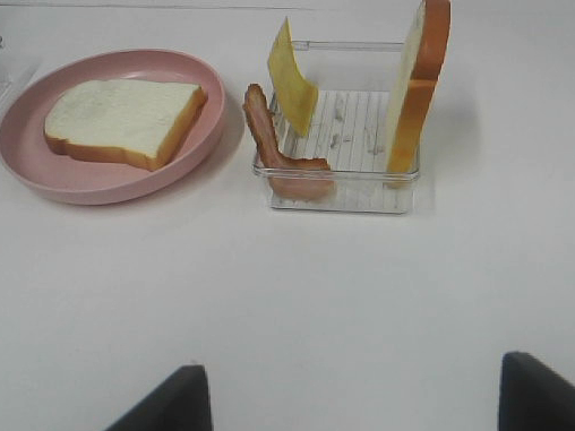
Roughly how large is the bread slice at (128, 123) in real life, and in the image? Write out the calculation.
True size ≈ 13.0 cm
Opposite edges: (46, 118), (189, 128)
Apparent size = √((189 − 46)² + (128 − 118)²) = 143 px
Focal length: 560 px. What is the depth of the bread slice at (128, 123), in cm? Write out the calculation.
Depth = focal length × true size / apparent size = 560 × 13.0 / 143 = 50.9 cm
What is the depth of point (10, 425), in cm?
36.6
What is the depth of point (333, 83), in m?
0.582
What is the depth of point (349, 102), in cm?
57.3
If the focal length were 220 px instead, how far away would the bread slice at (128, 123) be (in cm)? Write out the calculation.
Depth = focal length × true size / apparent size = 220 × 13.0 / 143 = 20.0 cm
